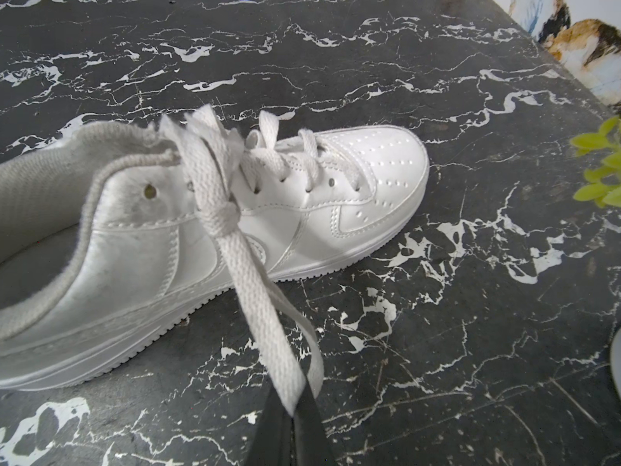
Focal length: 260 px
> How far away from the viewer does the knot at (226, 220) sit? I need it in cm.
Approximately 8.5 centimeters.
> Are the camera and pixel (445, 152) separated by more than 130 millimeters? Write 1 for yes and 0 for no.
1
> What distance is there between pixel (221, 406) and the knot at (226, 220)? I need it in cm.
approx 11.6 centimeters
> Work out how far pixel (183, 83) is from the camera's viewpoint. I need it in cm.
Roughly 25.7 centimeters.
